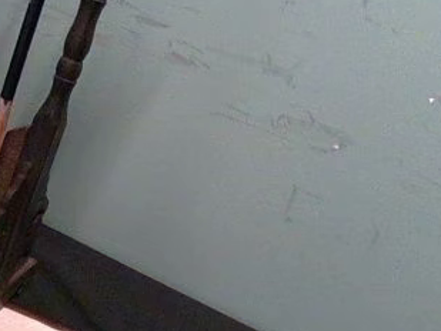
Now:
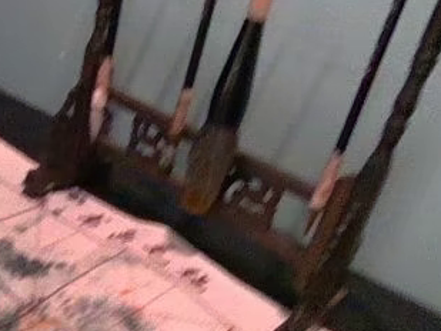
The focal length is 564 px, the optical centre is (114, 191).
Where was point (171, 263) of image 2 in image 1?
out of view
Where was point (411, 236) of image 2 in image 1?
[111, 193]
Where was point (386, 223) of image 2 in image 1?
[86, 179]
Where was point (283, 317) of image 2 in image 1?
out of view
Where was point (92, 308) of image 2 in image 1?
out of view
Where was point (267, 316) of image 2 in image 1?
out of view
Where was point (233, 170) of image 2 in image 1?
out of view
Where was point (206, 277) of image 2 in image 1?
out of view
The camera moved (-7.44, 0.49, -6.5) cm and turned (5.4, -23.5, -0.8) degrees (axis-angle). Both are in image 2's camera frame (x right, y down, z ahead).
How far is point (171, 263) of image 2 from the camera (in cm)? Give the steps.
Same point in image 1: out of view, so can't triangulate
Estimated depth ≈ 43.7 cm
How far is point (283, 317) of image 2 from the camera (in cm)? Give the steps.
Same point in image 1: out of view, so can't triangulate
Estimated depth ≈ 41.2 cm
